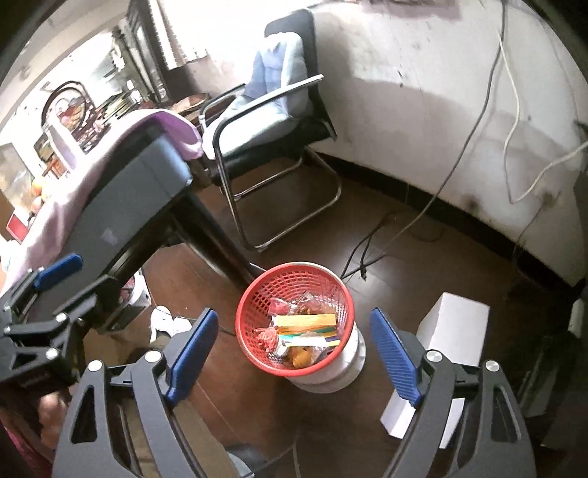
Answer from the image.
Q1. the table at pixel 121,205 vs the surface at 356,162, which is further away
Return JSON.
A1. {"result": "surface at 356,162"}

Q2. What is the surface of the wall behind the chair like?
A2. The wall is whitish and marked with stains and worn patches.

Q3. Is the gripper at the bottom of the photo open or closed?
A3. The gripper is open, with its two blue-tipped fingers spread apart.

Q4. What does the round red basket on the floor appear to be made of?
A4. The basket appears to be made of plastic.

